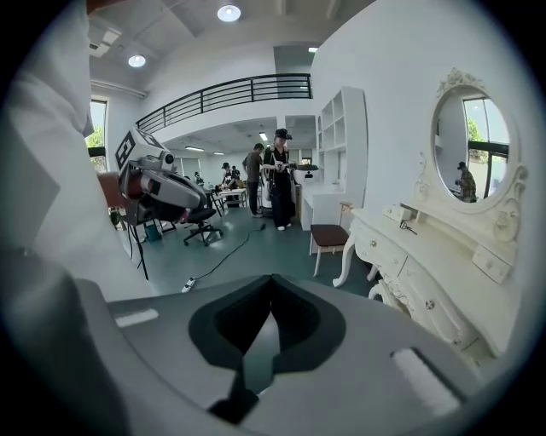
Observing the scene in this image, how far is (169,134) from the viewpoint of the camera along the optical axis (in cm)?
319.9

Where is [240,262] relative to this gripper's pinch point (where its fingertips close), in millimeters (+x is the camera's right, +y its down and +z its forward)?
(-436, 560, 1511)

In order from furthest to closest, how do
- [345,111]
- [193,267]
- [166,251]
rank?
1. [166,251]
2. [193,267]
3. [345,111]

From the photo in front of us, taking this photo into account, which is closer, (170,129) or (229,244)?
(229,244)

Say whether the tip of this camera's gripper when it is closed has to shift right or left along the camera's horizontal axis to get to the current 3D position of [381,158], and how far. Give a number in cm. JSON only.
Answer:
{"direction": "right", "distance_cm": 108.0}

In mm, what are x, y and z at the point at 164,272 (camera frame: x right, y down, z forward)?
(-1520, 789, 1389)

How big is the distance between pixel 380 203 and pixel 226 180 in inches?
167.66

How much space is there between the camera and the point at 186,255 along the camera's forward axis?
1756 mm

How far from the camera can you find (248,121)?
312.5 centimetres

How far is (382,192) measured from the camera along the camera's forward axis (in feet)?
3.489

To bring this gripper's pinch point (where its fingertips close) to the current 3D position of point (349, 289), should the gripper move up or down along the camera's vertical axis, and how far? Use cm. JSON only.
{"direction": "down", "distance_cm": 68.1}

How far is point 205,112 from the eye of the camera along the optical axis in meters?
2.952

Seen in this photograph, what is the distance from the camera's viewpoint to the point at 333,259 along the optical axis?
1548 millimetres

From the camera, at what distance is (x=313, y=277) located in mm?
1320

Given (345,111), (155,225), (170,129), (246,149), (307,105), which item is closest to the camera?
(345,111)

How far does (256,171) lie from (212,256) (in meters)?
1.834

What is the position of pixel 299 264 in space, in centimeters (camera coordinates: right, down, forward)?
(31.3, 60.1, 153.7)

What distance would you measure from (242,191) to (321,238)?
11.007 ft

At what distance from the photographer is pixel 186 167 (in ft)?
15.253

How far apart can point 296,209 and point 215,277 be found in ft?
6.738

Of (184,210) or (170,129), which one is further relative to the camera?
(170,129)

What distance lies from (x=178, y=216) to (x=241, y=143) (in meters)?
5.399

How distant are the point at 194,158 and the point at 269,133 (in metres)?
3.289

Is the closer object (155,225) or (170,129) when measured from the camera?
(155,225)

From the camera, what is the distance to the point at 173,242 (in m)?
2.129

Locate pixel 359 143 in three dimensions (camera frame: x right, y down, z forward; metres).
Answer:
(0.947, -0.806, 1.162)

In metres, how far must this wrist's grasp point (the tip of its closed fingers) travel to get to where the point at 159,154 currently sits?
0.242
